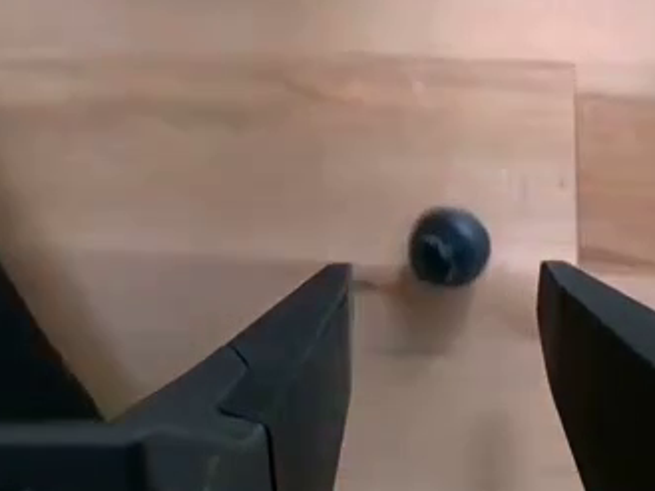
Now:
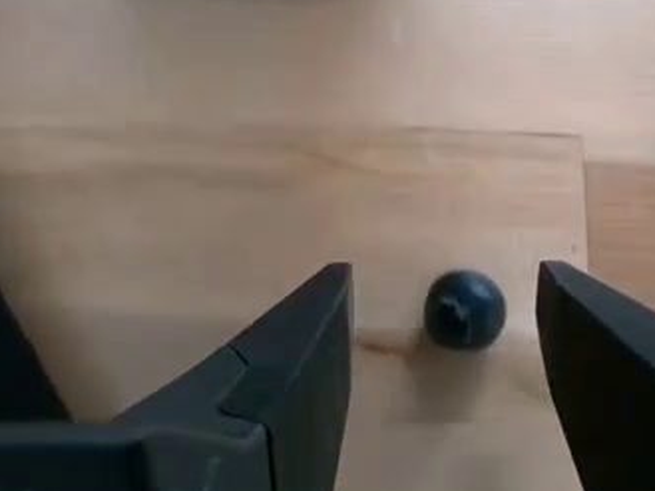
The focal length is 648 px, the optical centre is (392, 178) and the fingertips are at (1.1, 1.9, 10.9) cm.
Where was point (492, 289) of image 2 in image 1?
[477, 226]
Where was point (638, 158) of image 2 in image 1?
[632, 89]
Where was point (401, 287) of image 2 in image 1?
[385, 223]
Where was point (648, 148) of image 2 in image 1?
[642, 78]
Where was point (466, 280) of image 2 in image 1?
[450, 218]
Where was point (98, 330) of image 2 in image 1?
[84, 271]
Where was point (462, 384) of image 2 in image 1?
[447, 320]
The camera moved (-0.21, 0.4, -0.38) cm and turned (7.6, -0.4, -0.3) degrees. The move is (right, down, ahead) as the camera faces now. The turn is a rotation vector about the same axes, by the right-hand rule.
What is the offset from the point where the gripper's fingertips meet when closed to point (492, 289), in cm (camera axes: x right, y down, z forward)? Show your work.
In image 1: (477, 226)
Lens distortion: small
Without the rotation = (477, 226) rotated by (-7.6, 0.4, 0.3) degrees = (483, 314)
Shift in y = 314 − 289 = 25 px
Pixels from centre = 314 − 178 = 136 px
Depth = (focal length × move down − pixels from centre × move ahead) / shift = (648 × 0.4 − 136 × (-0.38)) / 25 = (259.2 − (-51.68)) / 25 = 310.88 / 25 = 12.4 cm
Right of the camera = (x − centre x) × depth / focal length = (492 − 392) × 12.4 / 648 = 1.9 cm
Down from the camera = (y − centre y) × depth / focal length = (289 − 178) × 12.4 / 648 = 2.1 cm
Offset = (right, down, depth) − fingertips = (1.9, 2.1, 12.4) − (1.1, 1.9, 10.9) = (0.8, 0.2, 1.5) cm
If I closed now, would that point be between the fingertips? maybe
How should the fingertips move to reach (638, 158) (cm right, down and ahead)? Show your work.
In image 1: (632, 89)
Lens distortion: small
Without the rotation = (632, 89) rotated by (-7.6, 0.4, 0.3) degrees = (635, 177)
Shift in y = 177 − 158 = 19 px
Pixels from centre = 177 − 178 = -1 px
Depth = (focal length × move down − pixels from centre × move ahead) / shift = (648 × 0.4 − (-1) × (-0.38)) / 19 = (259.2 − 0.38) / 19 = 258.82 / 19 = 13.6 cm
Right of the camera = (x − centre x) × depth / focal length = (638 − 392) × 13.6 / 648 = 5.2 cm
Down from the camera = (y − centre y) × depth / focal length = (158 − 178) × 13.6 / 648 = -0.4 cm
Offset = (right, down, depth) − fingertips = (5.2, -0.4, 13.6) − (1.1, 1.9, 10.9) = (4.1, -2.3, 2.7) cm
If I closed now, would that point be between the fingertips? no
